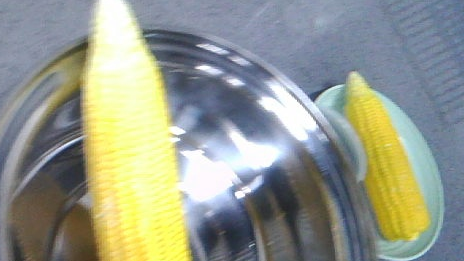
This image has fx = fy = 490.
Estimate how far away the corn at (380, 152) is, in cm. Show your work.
Physical size ≈ 18.8 cm
Endpoints: (354, 72), (410, 240)
Size in the image = √((410 - 354)² + (240 - 72)²) = 177 px
Depth = focal length · physical size / size in the image = 490 · 18.8 / 177 = 52.0 cm
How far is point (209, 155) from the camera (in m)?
0.364
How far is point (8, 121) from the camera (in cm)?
22.7
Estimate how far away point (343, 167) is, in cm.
32.7
